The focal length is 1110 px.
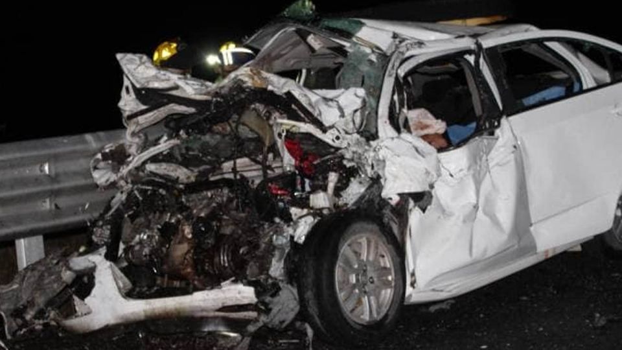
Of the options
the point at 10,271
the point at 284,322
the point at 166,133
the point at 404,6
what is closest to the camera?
the point at 284,322

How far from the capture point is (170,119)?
261 inches

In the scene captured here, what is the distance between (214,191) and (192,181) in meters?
0.23

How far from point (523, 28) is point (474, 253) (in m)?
1.74

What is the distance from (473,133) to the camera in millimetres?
6449

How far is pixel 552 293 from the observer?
694cm

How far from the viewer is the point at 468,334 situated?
6113mm

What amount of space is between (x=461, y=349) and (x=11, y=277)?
12.4 feet

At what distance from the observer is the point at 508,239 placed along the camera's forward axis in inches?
255

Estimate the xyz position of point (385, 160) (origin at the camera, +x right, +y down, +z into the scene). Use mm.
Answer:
(400, -78, 5949)

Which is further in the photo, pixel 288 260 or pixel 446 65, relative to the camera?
pixel 446 65

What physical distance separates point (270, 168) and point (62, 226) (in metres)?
1.81

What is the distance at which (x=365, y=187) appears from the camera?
5965 millimetres

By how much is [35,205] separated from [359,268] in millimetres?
2501

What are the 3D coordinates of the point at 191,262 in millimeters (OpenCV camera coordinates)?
(-640, 470, 5961)

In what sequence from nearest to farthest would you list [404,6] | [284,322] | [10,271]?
[284,322]
[10,271]
[404,6]

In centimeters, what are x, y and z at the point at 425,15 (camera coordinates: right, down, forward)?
(120, -167, 1165)

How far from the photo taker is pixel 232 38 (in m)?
22.1

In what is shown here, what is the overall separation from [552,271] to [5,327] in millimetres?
3577

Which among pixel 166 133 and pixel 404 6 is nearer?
pixel 166 133

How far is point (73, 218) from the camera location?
295 inches

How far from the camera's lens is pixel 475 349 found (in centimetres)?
580

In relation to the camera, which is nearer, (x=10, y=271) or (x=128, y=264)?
(x=128, y=264)
